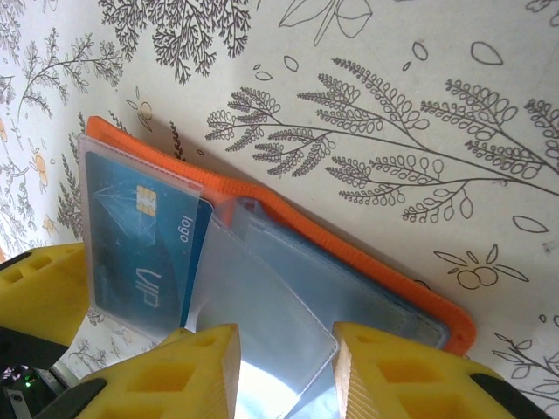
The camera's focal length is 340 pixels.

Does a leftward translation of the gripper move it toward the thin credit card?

Yes.

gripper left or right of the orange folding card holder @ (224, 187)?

Right.

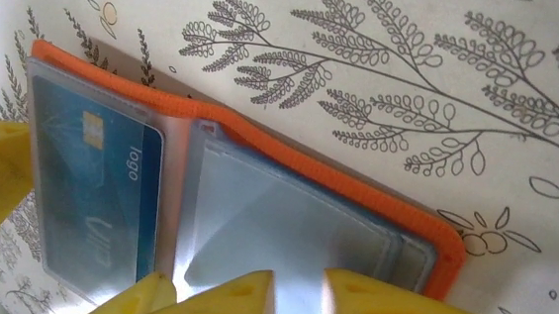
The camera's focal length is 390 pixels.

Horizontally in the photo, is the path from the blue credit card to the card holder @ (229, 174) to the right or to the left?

Right.

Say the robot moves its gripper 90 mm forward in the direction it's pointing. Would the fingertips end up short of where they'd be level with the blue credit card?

No.

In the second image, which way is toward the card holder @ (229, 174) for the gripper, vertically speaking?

Up.

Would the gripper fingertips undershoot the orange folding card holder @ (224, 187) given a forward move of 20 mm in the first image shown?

Yes.

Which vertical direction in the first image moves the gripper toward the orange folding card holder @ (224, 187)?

Up.

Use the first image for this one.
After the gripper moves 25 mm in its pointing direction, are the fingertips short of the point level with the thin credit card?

Yes.

